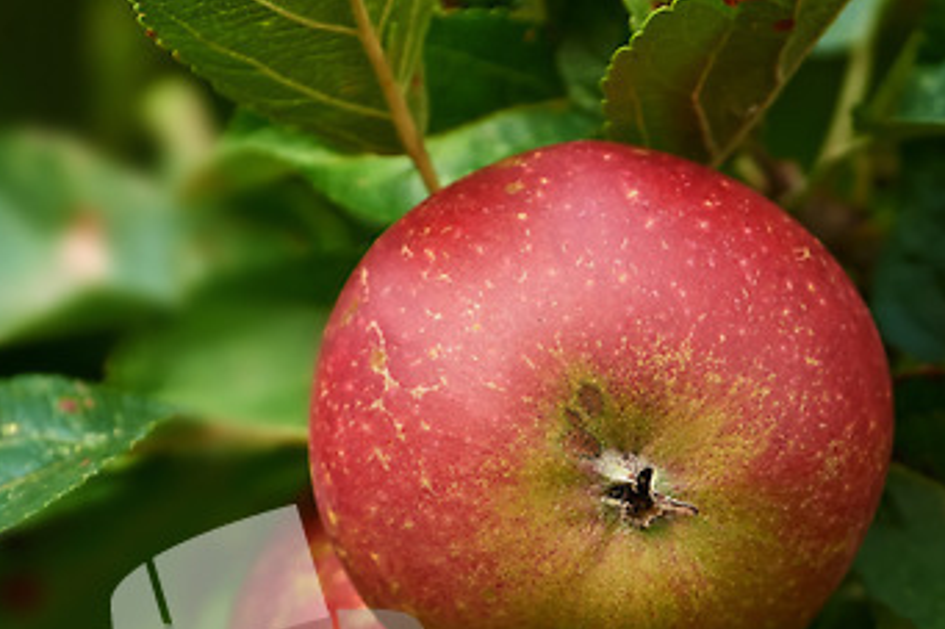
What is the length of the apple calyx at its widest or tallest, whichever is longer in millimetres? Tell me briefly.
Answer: The longest measurement of the apple calyx is around 14 millimeters.
